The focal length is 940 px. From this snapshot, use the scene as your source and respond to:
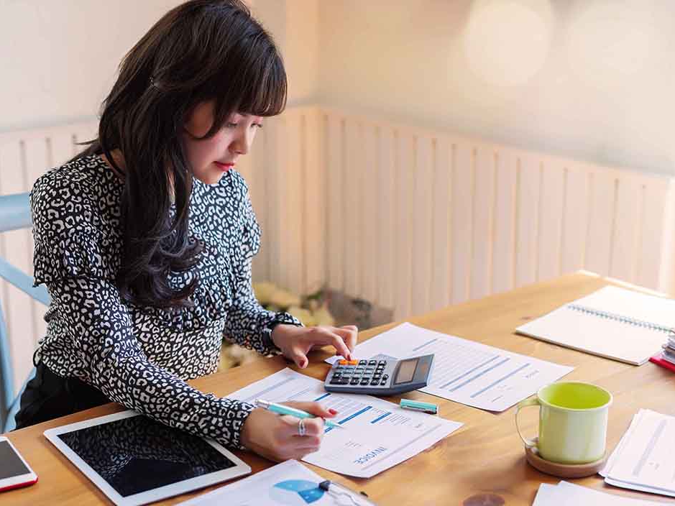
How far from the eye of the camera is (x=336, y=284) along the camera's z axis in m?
3.13

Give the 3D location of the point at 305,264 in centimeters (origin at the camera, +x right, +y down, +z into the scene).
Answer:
(-11, 4, 313)

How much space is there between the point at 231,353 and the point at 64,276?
1.49 metres

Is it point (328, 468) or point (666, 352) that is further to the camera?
point (666, 352)

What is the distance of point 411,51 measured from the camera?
2.74m

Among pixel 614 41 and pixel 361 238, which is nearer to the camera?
pixel 614 41

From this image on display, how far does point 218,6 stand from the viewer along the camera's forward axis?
134cm

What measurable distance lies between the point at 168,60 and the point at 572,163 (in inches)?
52.6

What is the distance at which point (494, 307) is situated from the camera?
1.70 metres

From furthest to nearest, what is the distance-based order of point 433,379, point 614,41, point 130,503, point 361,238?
point 361,238 → point 614,41 → point 433,379 → point 130,503

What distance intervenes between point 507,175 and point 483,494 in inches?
61.0

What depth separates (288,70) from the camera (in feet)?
9.76

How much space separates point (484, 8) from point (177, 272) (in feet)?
4.60

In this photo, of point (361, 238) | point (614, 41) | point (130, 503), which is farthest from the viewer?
point (361, 238)

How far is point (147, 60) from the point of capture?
1.36m

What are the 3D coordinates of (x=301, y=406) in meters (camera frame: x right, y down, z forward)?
(-0.05, 0.19, 1.19)

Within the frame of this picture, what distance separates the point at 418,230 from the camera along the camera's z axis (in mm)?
2809

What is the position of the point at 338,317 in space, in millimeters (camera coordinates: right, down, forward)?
(5, 214, 3143)

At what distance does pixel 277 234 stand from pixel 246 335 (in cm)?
144

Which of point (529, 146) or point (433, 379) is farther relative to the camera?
point (529, 146)

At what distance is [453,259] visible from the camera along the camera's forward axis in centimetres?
272

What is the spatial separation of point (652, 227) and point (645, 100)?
0.98 feet

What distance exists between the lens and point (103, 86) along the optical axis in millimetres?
2589
